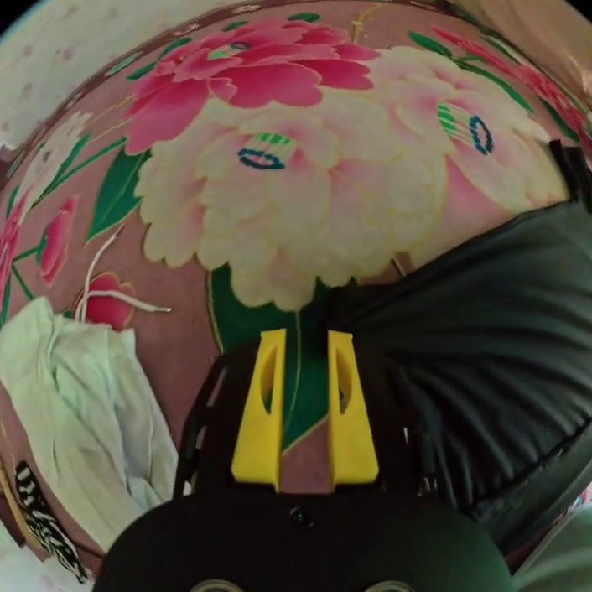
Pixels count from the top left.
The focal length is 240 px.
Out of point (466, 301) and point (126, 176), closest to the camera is point (466, 301).
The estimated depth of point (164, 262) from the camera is 23.3 cm.
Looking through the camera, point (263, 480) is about 5.3 cm away.
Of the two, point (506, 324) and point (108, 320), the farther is point (108, 320).
